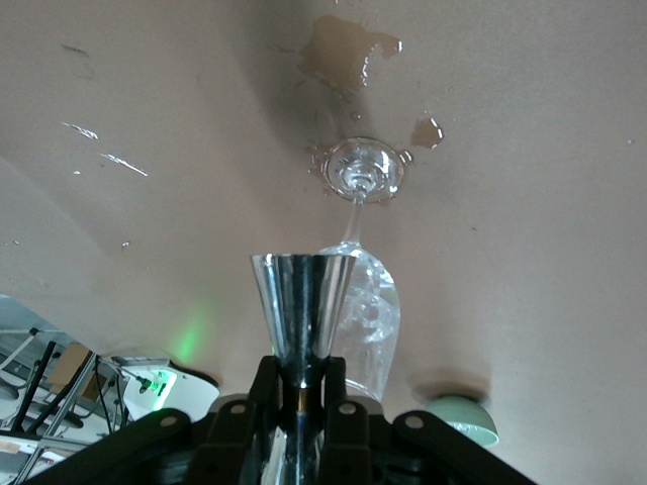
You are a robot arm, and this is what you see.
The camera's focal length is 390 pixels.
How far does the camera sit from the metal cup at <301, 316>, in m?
0.140 m.
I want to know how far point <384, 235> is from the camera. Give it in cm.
39.9 cm.
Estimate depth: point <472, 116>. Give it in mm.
284 mm.
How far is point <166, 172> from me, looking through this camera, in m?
0.383 m.
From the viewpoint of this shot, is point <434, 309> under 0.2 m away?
No.
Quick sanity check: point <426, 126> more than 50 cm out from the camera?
No.
